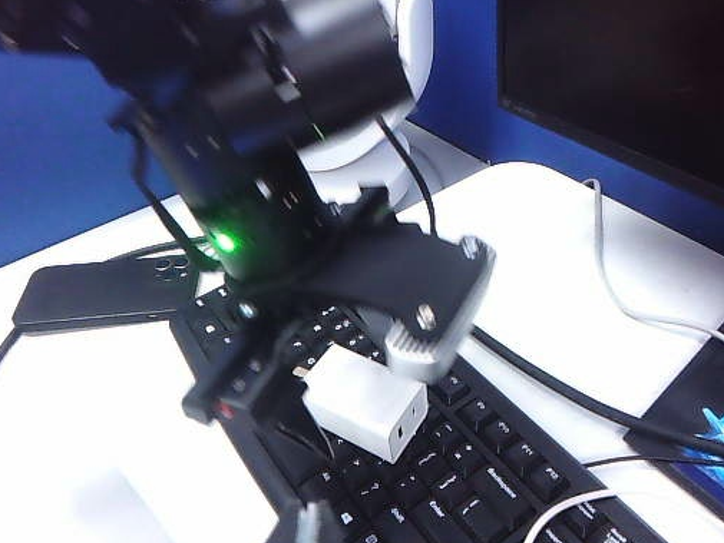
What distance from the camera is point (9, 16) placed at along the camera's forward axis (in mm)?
230

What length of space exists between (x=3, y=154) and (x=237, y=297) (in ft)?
1.52

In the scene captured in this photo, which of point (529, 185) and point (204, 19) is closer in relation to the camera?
point (204, 19)

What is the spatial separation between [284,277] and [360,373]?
118 mm

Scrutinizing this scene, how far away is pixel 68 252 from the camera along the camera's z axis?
2.299 feet

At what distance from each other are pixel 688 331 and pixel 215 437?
0.34m

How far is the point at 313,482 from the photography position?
0.39m

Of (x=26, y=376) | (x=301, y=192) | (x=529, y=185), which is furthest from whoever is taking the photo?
(x=529, y=185)

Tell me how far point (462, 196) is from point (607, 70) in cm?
26.0

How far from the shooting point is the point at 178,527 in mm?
402

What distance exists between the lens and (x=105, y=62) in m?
0.25

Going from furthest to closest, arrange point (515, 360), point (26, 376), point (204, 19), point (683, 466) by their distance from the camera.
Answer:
point (26, 376) > point (515, 360) > point (683, 466) > point (204, 19)

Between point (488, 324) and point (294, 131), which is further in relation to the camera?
point (488, 324)

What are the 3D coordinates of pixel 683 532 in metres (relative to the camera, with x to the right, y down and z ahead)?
(0.175, 0.142, 0.357)

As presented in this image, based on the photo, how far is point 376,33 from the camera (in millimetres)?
253

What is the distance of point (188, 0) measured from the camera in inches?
9.73

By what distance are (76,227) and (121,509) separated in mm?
397

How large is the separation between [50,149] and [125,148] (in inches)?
2.94

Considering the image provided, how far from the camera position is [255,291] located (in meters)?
0.30

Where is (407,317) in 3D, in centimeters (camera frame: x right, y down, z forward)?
(1.8, 1.8, 26.1)

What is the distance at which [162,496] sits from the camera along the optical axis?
420mm

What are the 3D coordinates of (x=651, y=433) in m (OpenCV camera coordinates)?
(0.175, 0.098, 0.397)

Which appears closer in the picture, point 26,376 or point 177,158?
point 177,158
